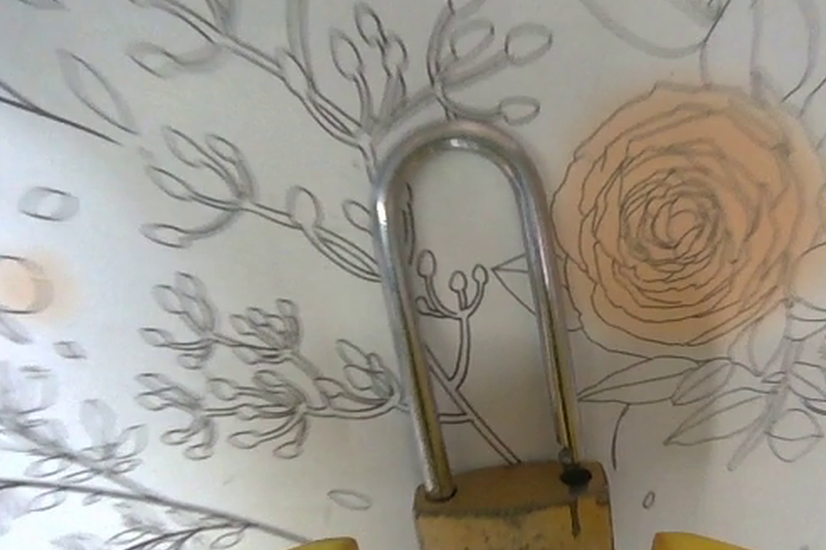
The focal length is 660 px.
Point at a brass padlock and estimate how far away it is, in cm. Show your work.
Position in the image: (515, 537)
Edges: (405, 394), (570, 370)
Size in the image = √((570 - 405)² + (394 - 370)²) = 167 px
Actual size ≈ 2.6 cm
Distance from the camera = focal length · actual size / size in the image = 660 · 2.6 / 167 = 10.3 cm
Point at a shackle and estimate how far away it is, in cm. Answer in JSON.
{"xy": [470, 137], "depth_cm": 9.0}
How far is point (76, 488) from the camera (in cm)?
10.5
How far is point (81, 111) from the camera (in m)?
0.086
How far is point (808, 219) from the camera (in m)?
0.097
